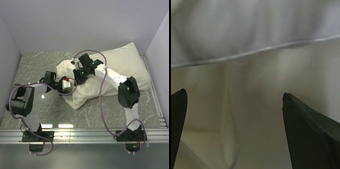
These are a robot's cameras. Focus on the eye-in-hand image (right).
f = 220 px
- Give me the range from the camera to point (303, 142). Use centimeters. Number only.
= 10.2
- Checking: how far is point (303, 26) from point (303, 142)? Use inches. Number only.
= 3.7
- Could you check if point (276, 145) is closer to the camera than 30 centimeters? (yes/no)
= Yes
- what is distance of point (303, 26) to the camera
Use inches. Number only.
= 6.4
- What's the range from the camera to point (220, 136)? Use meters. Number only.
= 0.181
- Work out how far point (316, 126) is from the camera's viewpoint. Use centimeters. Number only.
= 9.1
